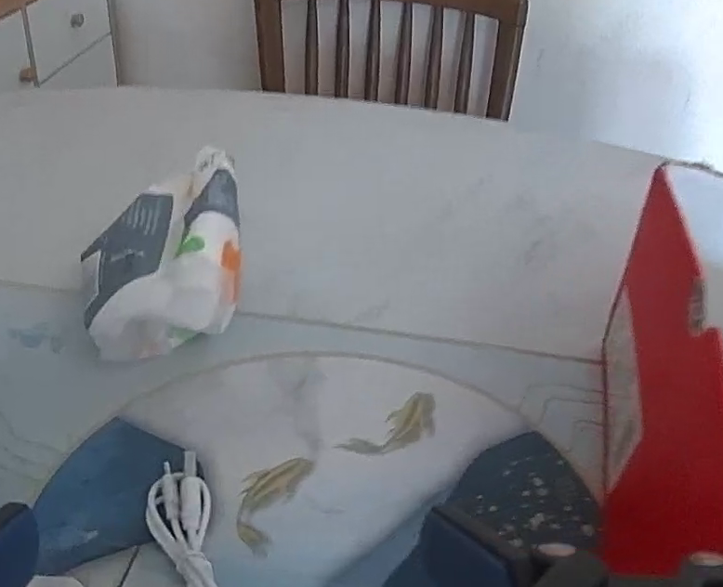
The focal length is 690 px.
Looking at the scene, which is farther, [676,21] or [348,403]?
[676,21]

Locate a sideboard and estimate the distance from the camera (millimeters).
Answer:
[63, 24], 995 millimeters

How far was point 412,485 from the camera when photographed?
0.280 meters

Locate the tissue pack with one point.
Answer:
[170, 275]

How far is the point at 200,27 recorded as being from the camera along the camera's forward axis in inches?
46.76

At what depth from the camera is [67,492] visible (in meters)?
0.258

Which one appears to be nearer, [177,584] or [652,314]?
[177,584]

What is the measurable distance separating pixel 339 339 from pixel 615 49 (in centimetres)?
102.2

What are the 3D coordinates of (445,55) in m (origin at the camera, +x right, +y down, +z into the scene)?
(0.156, -0.411, 1.147)

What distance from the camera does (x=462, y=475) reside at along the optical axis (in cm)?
28.7

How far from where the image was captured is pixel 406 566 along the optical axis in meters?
0.249

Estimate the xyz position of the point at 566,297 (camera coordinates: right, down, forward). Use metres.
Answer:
(0.121, 0.001, 0.394)

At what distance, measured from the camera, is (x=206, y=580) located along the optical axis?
0.726 feet

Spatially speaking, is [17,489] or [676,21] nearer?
[17,489]

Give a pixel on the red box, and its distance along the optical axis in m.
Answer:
[667, 386], 0.233 m

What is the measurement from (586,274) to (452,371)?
134 mm

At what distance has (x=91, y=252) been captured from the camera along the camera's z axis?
32.2 centimetres

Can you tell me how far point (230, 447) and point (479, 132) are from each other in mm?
378

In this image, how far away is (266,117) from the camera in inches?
22.12

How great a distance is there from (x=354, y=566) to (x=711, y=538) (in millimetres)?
137

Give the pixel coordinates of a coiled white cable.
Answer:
(189,544)
